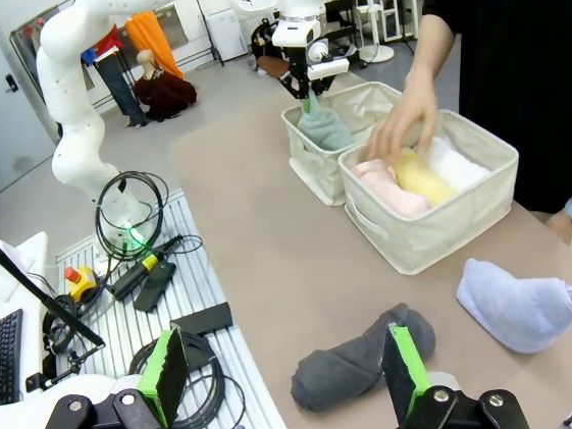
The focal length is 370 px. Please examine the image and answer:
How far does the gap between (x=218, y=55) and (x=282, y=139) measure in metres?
3.660

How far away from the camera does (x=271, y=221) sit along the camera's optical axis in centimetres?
78.2

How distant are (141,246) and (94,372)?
0.384 m

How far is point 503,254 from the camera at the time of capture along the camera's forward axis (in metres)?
0.587

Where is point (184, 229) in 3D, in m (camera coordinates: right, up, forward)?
(-0.297, -0.043, 1.048)

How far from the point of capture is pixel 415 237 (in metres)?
0.545

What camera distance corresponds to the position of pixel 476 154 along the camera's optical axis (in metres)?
0.668

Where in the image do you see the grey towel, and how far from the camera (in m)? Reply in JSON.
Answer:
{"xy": [359, 360], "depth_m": 0.453}

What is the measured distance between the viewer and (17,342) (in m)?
0.785

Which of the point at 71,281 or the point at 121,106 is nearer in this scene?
the point at 71,281

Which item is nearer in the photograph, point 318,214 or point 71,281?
point 318,214

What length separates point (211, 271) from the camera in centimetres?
91.1

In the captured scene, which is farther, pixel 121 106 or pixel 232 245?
pixel 121 106

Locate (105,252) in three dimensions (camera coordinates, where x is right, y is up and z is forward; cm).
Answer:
(-55.8, -11.3, 104.7)

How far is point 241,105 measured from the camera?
3.191m

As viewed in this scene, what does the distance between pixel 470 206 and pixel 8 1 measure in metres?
4.476

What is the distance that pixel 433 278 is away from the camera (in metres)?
0.592

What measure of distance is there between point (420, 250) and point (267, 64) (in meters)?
3.457
